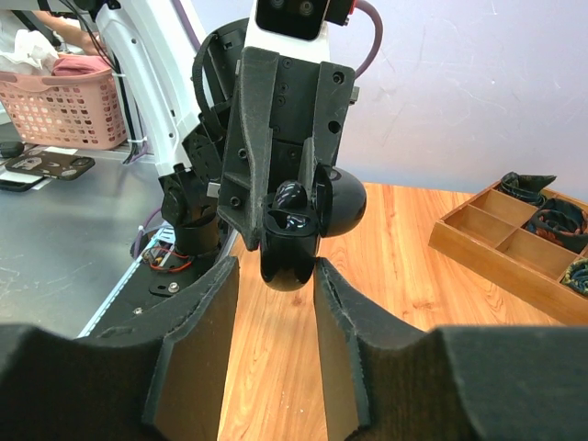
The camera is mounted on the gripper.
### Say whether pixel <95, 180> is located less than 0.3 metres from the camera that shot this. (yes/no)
no

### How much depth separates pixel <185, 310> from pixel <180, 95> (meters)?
about 0.279 metres

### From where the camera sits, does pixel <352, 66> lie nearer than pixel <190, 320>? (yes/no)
no

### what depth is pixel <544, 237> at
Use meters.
about 0.525 metres

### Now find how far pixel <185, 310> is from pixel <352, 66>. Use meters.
about 0.649 metres

